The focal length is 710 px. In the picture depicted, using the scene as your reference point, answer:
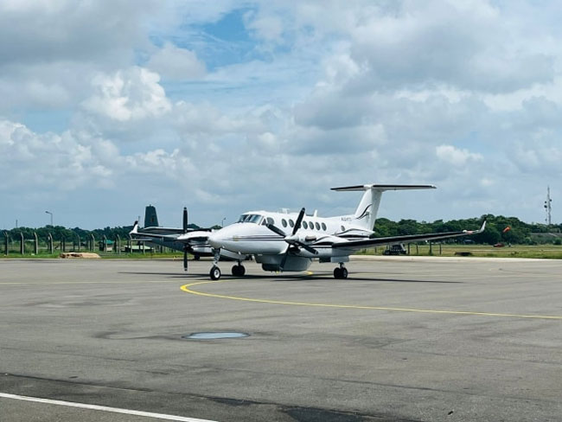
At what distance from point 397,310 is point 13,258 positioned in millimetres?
66396

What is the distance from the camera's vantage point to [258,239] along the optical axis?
3681 centimetres

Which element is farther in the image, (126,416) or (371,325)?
(371,325)

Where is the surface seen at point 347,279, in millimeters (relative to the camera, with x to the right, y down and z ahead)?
(3517, 3655, 37750)

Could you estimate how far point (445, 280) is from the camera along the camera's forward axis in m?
36.2

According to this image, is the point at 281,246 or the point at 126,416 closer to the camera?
the point at 126,416

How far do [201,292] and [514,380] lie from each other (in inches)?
728

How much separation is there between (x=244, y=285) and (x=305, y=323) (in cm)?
1470

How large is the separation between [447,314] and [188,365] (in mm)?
10077

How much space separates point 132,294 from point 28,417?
18.9 metres

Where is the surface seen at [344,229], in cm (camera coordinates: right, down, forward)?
(383, 112, 4278)

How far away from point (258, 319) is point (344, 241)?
20.7m

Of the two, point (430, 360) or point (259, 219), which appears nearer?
point (430, 360)

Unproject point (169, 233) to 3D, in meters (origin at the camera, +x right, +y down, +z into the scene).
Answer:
(-9.87, 1.94, 62.56)

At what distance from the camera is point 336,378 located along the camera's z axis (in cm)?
1027

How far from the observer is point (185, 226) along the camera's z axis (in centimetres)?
4044

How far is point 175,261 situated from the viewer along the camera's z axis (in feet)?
227

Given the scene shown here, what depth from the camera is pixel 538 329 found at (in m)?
16.1

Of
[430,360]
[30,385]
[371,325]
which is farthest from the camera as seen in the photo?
[371,325]

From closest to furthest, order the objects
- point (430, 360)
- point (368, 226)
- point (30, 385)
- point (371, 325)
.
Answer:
point (30, 385) → point (430, 360) → point (371, 325) → point (368, 226)

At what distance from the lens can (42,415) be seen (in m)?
8.02

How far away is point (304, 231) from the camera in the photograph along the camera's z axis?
125 ft

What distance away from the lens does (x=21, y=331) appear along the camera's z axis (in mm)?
15516
